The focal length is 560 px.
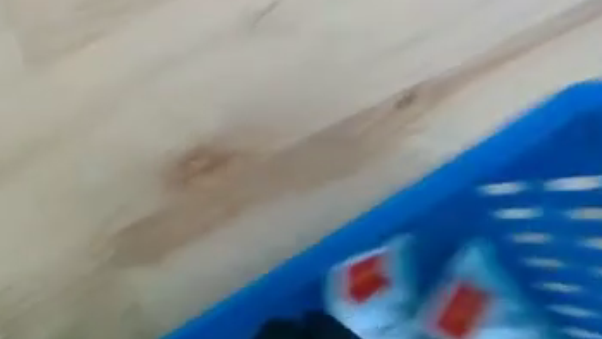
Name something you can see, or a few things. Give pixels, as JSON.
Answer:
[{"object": "blue basket", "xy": [585, 157]}]

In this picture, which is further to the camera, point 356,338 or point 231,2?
point 231,2

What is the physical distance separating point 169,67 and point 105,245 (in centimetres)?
5.7

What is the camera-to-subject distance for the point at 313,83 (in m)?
0.167

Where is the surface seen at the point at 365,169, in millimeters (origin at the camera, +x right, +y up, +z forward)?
(19, 0, 170)

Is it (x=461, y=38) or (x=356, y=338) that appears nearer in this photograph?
(x=356, y=338)

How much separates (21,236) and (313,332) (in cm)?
11.5

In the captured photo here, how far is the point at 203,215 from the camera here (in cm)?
16.8

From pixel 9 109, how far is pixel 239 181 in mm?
72

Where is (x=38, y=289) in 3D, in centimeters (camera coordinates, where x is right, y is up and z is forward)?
(-8.3, -3.8, 16.6)

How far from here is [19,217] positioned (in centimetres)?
16.3

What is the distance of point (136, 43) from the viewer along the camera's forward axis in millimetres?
162

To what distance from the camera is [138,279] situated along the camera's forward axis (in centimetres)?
16.8

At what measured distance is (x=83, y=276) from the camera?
0.546ft

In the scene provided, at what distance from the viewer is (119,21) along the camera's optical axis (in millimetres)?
162

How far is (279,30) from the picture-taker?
0.165 metres
